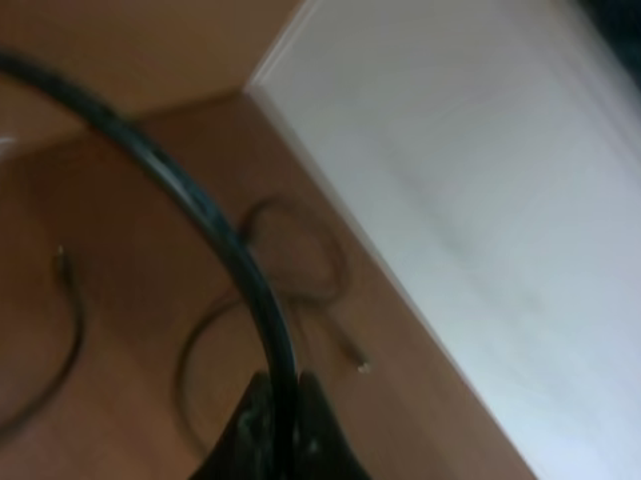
- Can you see whether pixel (430, 250) or pixel (58, 26) is farther from the camera?
A: pixel (58, 26)
B: pixel (430, 250)
- B
- distance camera pixel (514, 427)
A: 117.4 cm
B: 188.1 cm
C: 73.2 cm
D: 301.5 cm
- C
- Out of pixel (494, 444) and pixel (410, 87), which one is the farther away?
A: pixel (410, 87)
B: pixel (494, 444)
- B
- Okay, pixel (604, 364) versus pixel (330, 448): which one's closer to the camera?
A: pixel (604, 364)
B: pixel (330, 448)
- B
